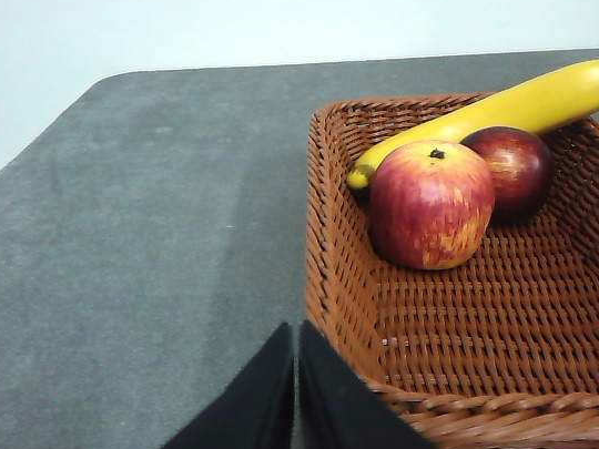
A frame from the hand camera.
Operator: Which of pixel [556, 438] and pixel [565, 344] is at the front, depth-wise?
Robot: Pixel [556, 438] is closer to the camera.
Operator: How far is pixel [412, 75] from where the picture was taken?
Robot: Approximately 63.6 centimetres.
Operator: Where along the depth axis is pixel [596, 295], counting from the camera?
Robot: The depth is 28.3 centimetres.
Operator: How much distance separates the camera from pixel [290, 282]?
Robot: That's 31.7 centimetres.
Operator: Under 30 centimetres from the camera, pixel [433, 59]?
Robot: No
